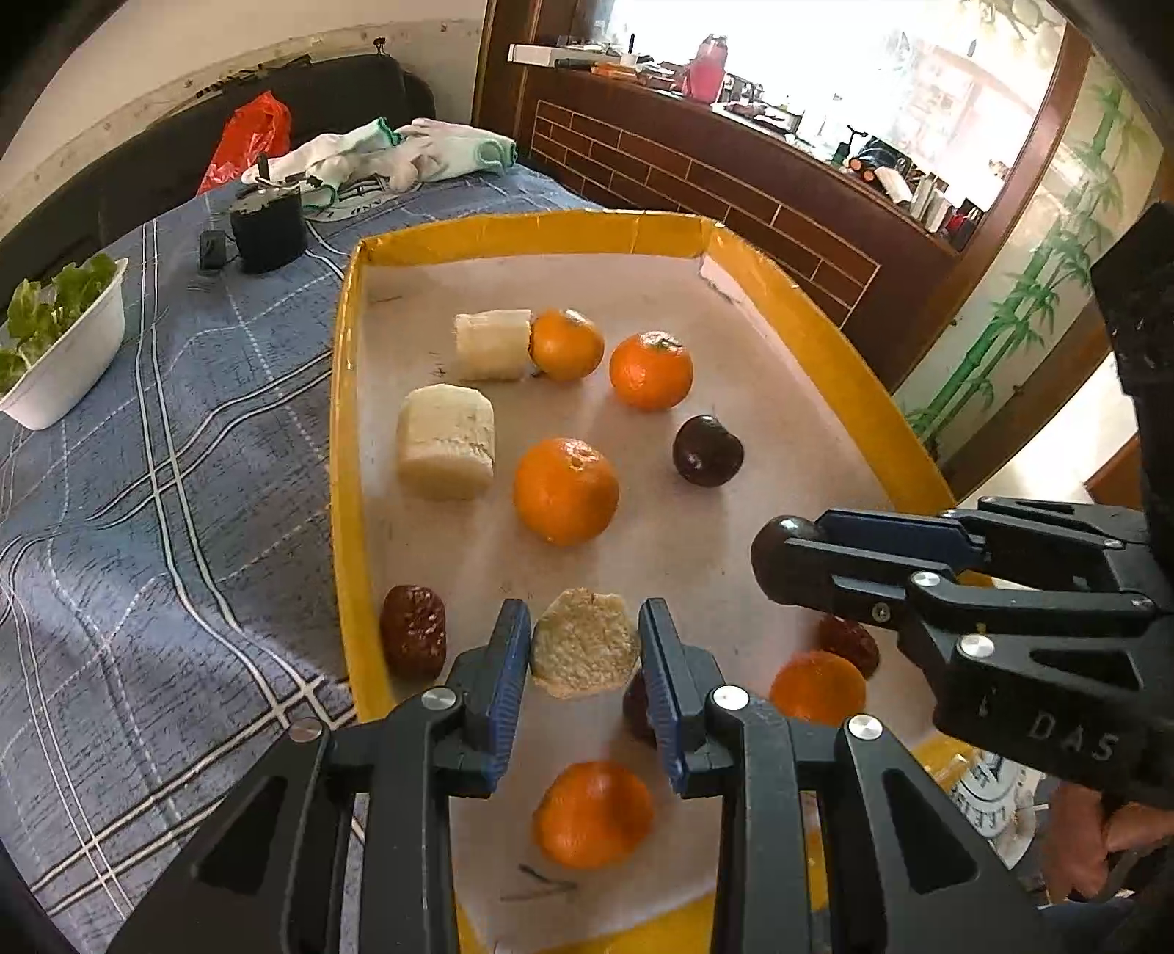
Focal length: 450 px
Prompt: Which is more close to camera, the dark round fruit near (706, 455) or the wrinkled red date near (413, 647)?
Response: the wrinkled red date

Prompt: How wide is the dark round fruit near (706, 455) where the fingers would close on it (cm)? Round it. Spell it out.
Response: three centimetres

Prompt: Which is farther away in this picture, the yellow-rimmed tray near (825, 439) or the yellow tray near (748, 279)?
Response: the yellow tray

Prompt: Please estimate how far the wrinkled red date near (413, 647) lies from the yellow tray near (748, 279). (in cm) Round it. Spell it out.
Response: twenty-seven centimetres

